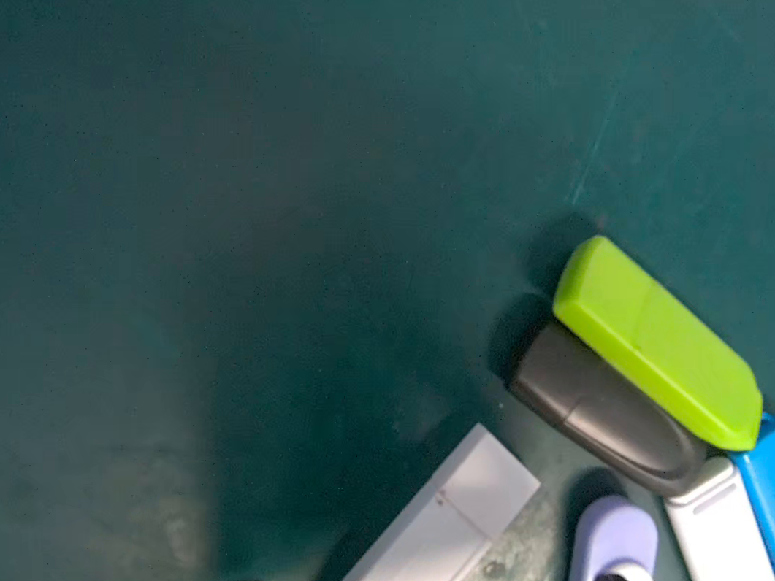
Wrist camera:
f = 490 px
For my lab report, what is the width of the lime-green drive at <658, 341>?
approximately 20 millimeters

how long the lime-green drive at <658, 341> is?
approximately 57 millimeters

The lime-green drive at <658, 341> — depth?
approximately 102 millimeters

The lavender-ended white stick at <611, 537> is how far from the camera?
approximately 112 millimeters

